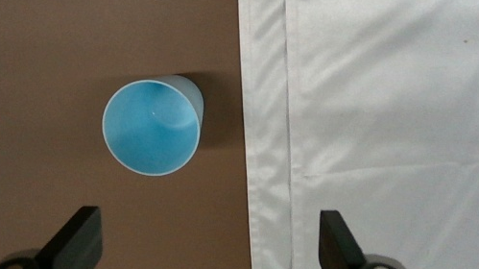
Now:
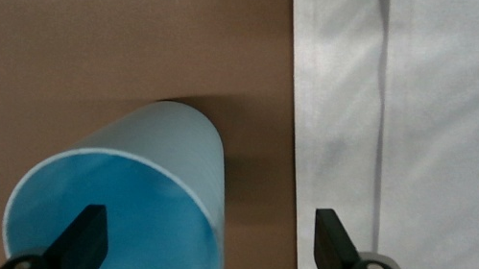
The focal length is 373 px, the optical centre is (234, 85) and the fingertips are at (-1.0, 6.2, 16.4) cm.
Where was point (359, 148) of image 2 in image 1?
[277, 101]
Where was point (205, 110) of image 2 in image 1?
[194, 80]
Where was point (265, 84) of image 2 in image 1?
[226, 65]
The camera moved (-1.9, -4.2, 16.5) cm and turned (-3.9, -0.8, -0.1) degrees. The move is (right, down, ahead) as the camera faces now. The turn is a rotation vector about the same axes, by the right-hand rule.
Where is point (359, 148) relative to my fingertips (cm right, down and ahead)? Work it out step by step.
Same point in image 1: (277, 101)
Lens distortion: small
Corrected for the turn = (277, 101) rotated by (3.9, 0.8, 0.1) degrees = (282, 76)
Parallax in x = 282 - 359 = -77 px
Pixels from centre = 282 - 234 = 48 px
Depth = (focal length * move right - pixels from centre * move ahead) / parallax = (373 * (-1.9) - 48 * 16.5) / (-77) = (-708.7 - 792) / (-77) = -1500.7 / (-77) = 19.5 cm
Right of the camera = (x - centre x) * depth / focal length = (359 - 234) * 19.5 / 373 = 6.5 cm
Down from the camera = (y - centre y) * depth / focal length = (148 - 85) * 19.5 / 373 = 3.3 cm
Offset = (right, down, depth) - fingertips = (6.5, 3.3, 19.5) - (-1.0, 6.2, 16.4) = (7.5, -2.9, 3.1) cm
Between the fingers? no
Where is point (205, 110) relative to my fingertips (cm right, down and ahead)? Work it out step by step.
Same point in image 1: (194, 80)
Lens distortion: small
Corrected for the turn = (194, 80) rotated by (3.9, 0.8, 0.1) degrees = (199, 55)
Parallax in y = 55 - 110 = -55 px
Pixels from centre = 55 - 85 = -30 px
Depth = (focal length * move down - pixels from centre * move ahead) / parallax = (373 * (-4.2) - (-30) * 16.5) / (-55) = (-1566.6 - (-495)) / (-55) = -1071.6 / (-55) = 19.5 cm
Right of the camera = (x - centre x) * depth / focal length = (205 - 234) * 19.5 / 373 = -1.5 cm
Down from the camera = (y - centre y) * depth / focal length = (110 - 85) * 19.5 / 373 = 1.3 cm
Offset = (right, down, depth) - fingertips = (-1.5, 1.3, 19.5) - (-1.0, 6.2, 16.4) = (-0.5, -4.9, 3.1) cm
Between the fingers? no
